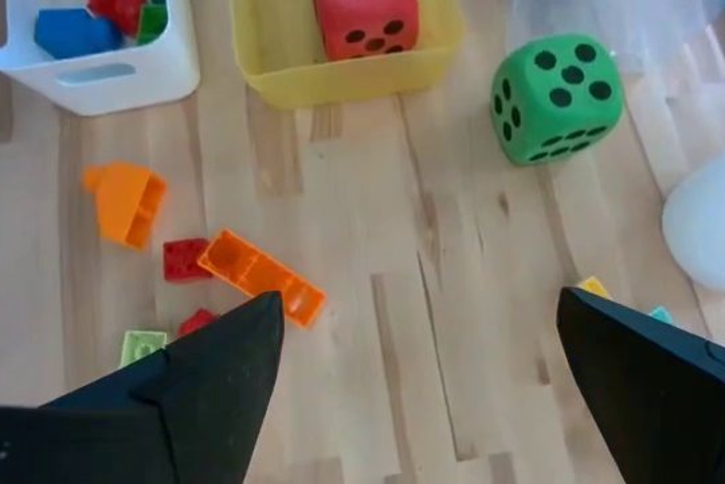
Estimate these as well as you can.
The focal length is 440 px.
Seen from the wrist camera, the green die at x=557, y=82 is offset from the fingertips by 11.5 cm to the right.
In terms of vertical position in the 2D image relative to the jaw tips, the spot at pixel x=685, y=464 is further down.
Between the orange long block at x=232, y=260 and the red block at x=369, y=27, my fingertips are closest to the orange long block.
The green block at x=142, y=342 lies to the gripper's left.
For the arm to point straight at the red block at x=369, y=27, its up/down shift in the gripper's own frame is 9.1 cm up.
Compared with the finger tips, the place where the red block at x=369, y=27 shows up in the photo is higher.
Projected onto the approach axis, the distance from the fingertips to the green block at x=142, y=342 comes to 18.6 cm.
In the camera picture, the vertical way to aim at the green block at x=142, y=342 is down.
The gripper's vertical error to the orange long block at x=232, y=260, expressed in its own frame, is 7.2 cm down.
